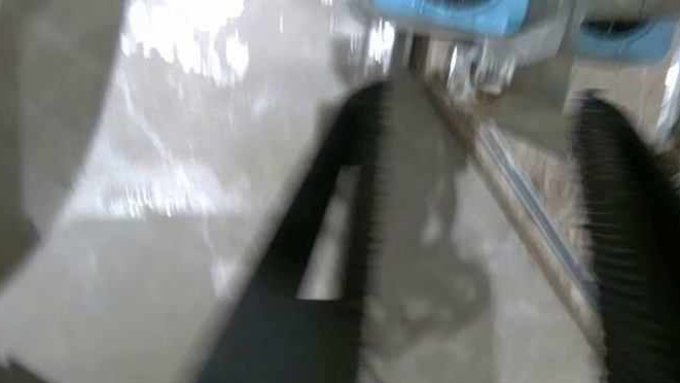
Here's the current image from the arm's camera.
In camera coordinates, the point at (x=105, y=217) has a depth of 572 mm.
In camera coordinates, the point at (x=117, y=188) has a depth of 567 mm.
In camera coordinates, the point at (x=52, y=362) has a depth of 598 mm.
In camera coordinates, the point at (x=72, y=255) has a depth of 578 mm.
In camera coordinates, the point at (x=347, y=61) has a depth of 560 mm.
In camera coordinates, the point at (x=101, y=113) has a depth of 551 mm.
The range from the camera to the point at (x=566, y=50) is 374 mm.
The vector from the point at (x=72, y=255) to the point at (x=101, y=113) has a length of 121 mm.
